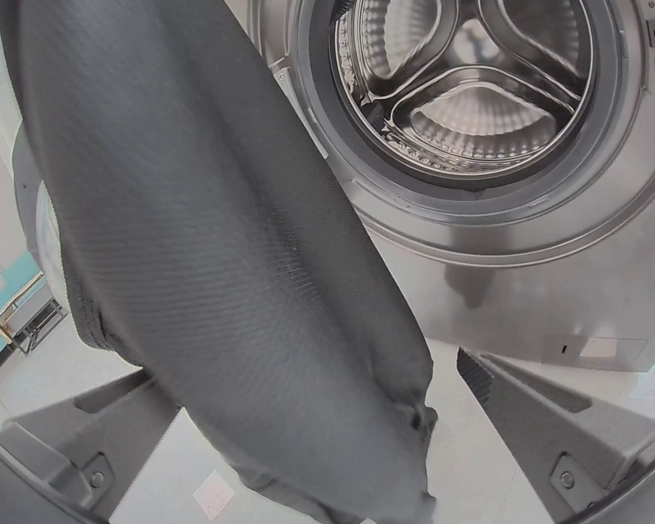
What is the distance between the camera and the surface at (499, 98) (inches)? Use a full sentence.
From where the picture was taken, the surface at (499, 98) is about 14.7 in away.
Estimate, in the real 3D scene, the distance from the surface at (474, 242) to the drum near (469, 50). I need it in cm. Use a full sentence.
The direct distance between the surface at (474, 242) and the drum near (469, 50) works out to 35.0 cm.
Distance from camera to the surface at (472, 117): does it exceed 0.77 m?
No.
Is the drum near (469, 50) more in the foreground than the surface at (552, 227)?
No.
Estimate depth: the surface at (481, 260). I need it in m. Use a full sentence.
In this image, the depth of the surface at (481, 260) is roughly 0.305 m.
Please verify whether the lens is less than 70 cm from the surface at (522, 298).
Yes.
